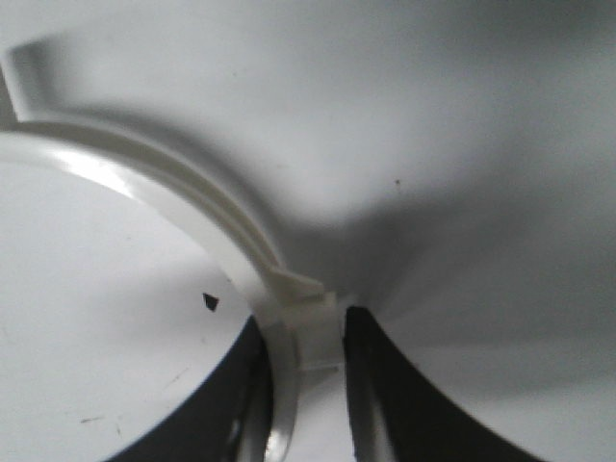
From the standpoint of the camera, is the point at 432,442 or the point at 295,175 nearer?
the point at 432,442

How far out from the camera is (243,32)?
0.377ft

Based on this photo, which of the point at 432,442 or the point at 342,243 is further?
the point at 342,243

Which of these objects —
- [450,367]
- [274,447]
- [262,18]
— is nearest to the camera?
[274,447]

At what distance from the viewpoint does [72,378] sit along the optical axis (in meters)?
0.145

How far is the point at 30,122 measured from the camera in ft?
0.391

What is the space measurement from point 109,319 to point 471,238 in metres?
0.105

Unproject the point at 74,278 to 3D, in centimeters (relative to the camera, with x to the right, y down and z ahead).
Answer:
(-6.5, 1.7, 13.5)

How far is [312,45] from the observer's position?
0.115m

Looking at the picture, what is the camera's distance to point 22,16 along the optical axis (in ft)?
0.378

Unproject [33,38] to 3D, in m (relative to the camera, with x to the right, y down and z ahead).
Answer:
(-0.066, -0.044, 0.117)

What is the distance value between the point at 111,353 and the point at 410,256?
0.303 ft

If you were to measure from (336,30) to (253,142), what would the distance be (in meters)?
0.034

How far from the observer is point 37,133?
0.099 metres

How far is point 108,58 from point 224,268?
61 mm

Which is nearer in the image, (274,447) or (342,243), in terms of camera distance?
(274,447)

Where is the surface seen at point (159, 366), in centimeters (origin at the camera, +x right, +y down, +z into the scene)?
(-4.4, 4.4, 14.3)

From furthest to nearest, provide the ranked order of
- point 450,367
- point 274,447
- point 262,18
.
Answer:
point 450,367
point 262,18
point 274,447

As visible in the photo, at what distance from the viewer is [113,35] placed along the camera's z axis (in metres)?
0.116

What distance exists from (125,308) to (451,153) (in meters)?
0.100

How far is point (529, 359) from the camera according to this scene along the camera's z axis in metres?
0.138

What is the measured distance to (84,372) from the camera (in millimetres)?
144

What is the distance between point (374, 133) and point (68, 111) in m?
0.078
